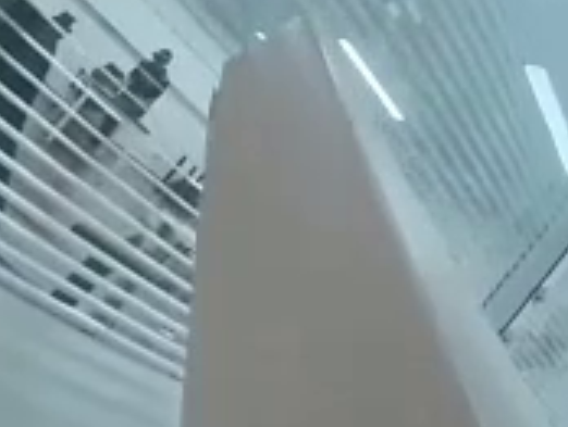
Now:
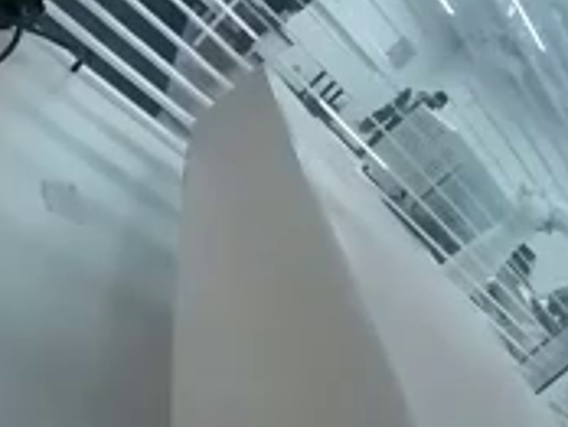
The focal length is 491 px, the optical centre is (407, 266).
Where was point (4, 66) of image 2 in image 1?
out of view
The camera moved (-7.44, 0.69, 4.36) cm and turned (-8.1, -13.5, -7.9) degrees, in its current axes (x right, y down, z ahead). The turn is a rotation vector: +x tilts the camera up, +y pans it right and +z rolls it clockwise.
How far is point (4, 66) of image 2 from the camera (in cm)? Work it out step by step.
Match in image 1: out of view, so can't triangulate
Depth by eye ≈ 23.7 cm
